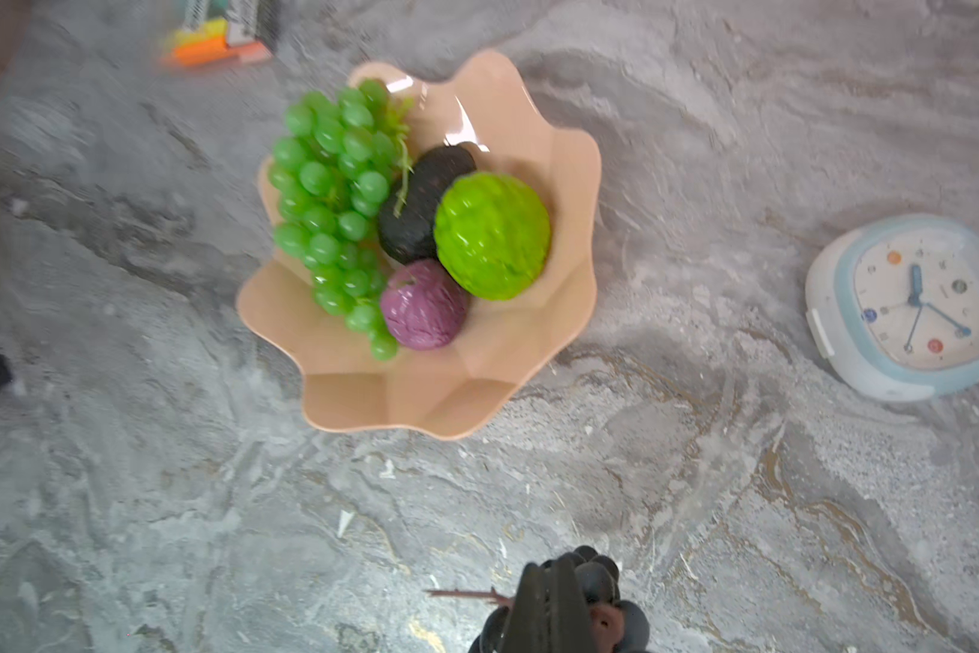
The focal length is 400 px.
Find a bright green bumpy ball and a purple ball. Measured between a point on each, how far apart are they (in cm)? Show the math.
Bright green bumpy ball: at (491, 231), depth ≈ 24.0 cm
Purple ball: at (422, 298), depth ≈ 26.1 cm
Offset across the image ≈ 5.8 cm
Depth offset = 26.1 - 24.0 = 2.1 cm
Straight-line distance = sqrt(offset across the image^2 + depth offset^2) = sqrt(5.8^2 + 2.1^2) = 6.2 cm
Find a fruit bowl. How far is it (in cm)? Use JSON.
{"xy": [439, 391], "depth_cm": 27.4}
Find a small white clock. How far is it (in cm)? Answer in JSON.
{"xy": [911, 313], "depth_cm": 23.4}
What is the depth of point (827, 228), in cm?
28.4
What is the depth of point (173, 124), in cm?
40.2
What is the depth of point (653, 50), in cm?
32.7
